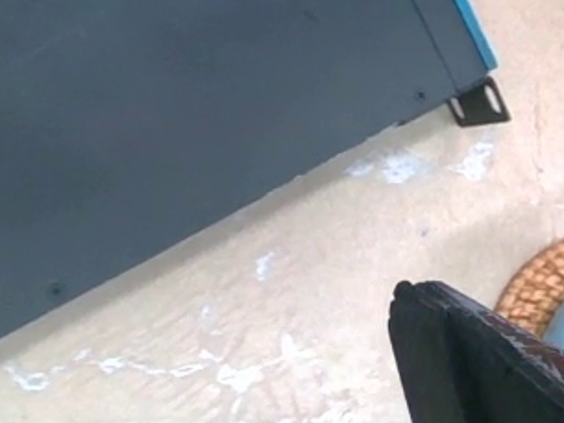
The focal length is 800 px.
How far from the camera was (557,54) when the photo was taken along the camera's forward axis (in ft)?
1.208

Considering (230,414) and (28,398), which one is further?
(230,414)

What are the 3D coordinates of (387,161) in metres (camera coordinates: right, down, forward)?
(0.045, -0.022, 0.351)

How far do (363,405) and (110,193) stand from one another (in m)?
0.152

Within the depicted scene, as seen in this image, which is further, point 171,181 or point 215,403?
point 215,403

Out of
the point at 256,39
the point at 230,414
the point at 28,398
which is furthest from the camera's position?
the point at 230,414

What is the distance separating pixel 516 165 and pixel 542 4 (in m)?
0.074

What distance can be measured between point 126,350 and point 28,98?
115 millimetres

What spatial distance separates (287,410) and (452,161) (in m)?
0.130

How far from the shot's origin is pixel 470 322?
0.123 m

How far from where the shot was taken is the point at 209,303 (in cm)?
33.6

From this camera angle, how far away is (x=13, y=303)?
0.275 metres

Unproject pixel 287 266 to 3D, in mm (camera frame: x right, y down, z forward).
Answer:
(1, 23, 343)

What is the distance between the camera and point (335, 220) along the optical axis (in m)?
0.347

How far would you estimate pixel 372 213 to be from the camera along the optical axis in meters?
0.351

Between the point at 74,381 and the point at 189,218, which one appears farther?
the point at 74,381

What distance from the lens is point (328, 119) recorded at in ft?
0.982

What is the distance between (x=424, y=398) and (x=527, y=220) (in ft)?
0.816

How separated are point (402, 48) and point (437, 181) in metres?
0.075

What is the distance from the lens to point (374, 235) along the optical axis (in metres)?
0.352

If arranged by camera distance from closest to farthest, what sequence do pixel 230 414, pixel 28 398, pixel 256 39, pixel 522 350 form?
pixel 522 350 → pixel 256 39 → pixel 28 398 → pixel 230 414

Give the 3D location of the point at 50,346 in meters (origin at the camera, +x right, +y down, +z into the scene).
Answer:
(-0.095, 0.055, 0.321)

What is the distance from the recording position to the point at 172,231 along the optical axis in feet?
0.943
